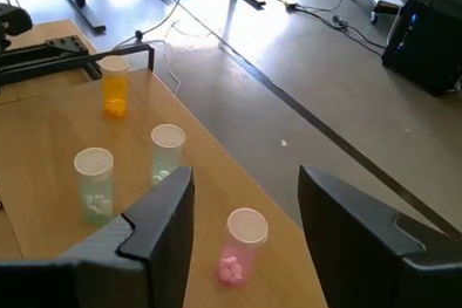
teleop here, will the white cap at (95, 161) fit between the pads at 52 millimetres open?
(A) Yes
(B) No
(A) Yes

